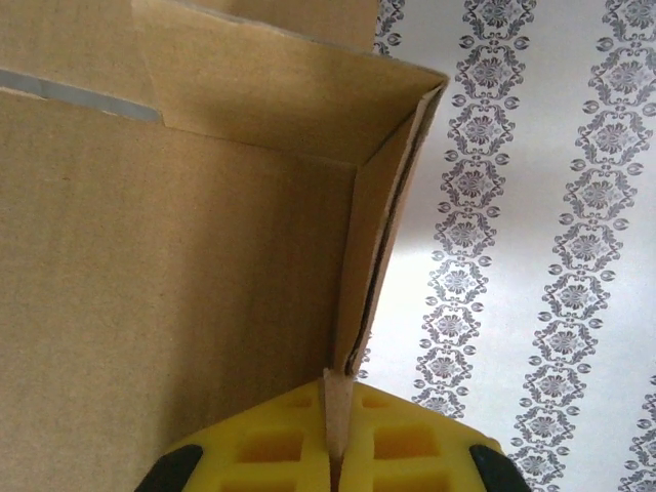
pixel (578, 185) camera distance:
43.8 centimetres
real distance pixel (313, 448) to pixel (503, 414):
54.4 centimetres
distance from camera to pixel (409, 164):
7.0 centimetres
pixel (505, 441) range from camera:
52.9 centimetres
